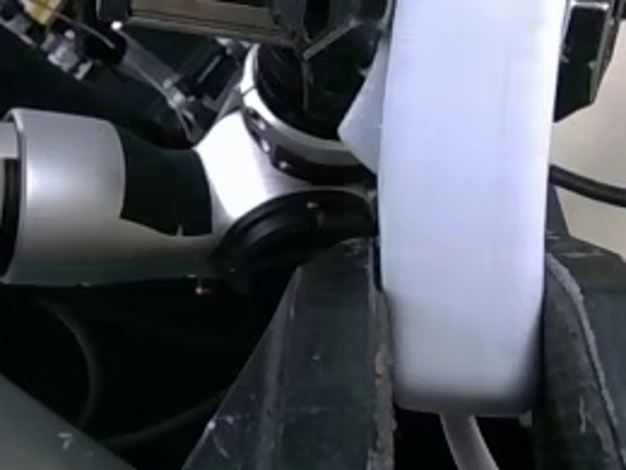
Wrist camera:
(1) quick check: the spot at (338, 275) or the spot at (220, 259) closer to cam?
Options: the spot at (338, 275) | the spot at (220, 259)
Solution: the spot at (338, 275)
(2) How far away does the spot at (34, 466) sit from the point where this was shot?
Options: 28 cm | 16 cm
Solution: 28 cm
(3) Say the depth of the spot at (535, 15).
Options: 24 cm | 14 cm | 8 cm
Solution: 8 cm
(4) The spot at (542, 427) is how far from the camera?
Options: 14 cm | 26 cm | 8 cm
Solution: 8 cm
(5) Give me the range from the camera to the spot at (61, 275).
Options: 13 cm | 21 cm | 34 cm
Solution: 34 cm
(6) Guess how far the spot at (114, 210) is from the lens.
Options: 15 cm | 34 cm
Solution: 34 cm
